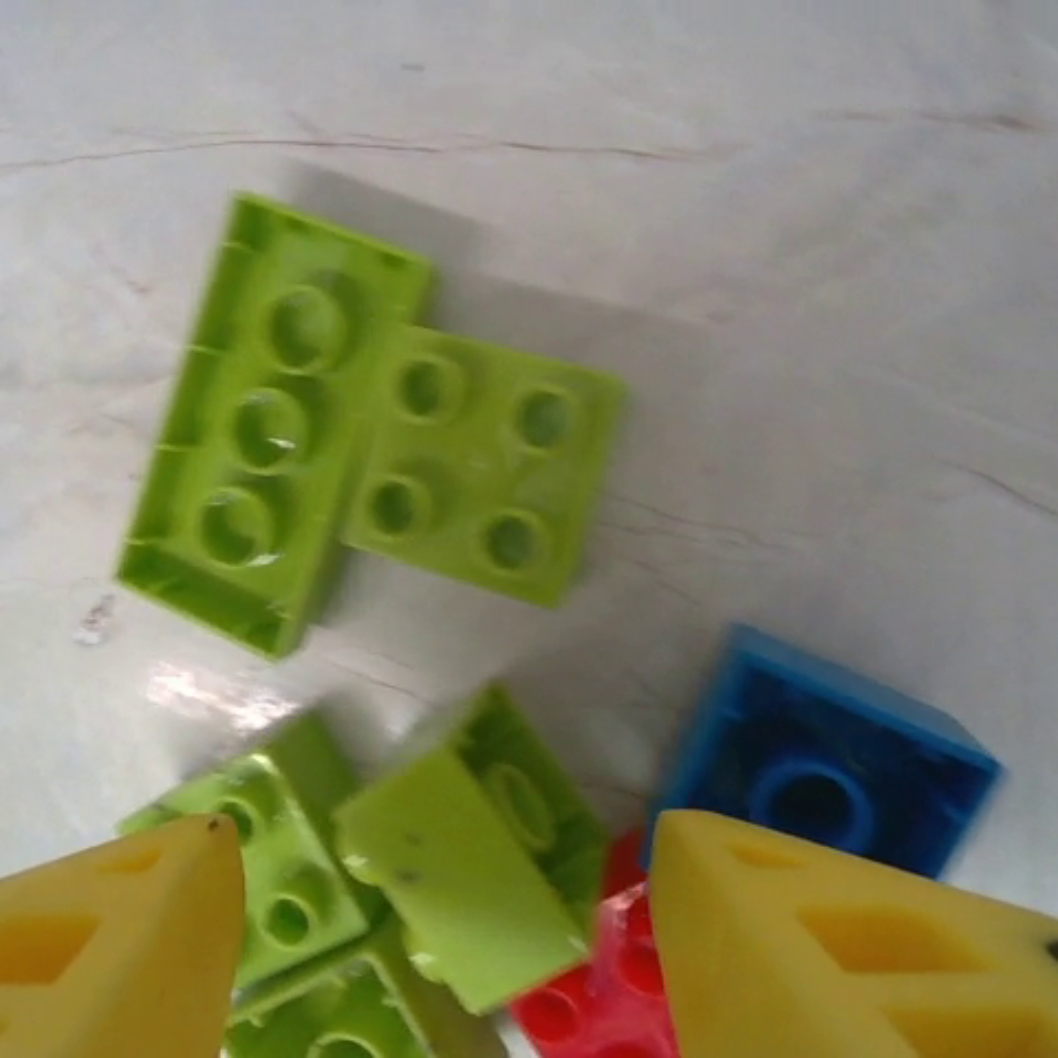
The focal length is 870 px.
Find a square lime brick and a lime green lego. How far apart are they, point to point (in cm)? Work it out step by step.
Square lime brick: pixel (281, 792), depth ≈ 12.8 cm
Lime green lego: pixel (481, 847), depth ≈ 10.8 cm
Gap in the image plane ≈ 2.9 cm
Depth gap = 12.8 − 10.8 = 2.0 cm
Total distance = √(gap in the image plane² + depth gap²) = √(2.9² + 2.0²) = 3.5 cm
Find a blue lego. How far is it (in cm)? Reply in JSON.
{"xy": [801, 748], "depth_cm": 10.8}
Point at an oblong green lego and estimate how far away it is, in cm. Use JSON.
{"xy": [360, 1001], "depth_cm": 12.8}
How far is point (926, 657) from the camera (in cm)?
12.0
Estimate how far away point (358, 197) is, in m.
0.135
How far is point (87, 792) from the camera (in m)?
0.160
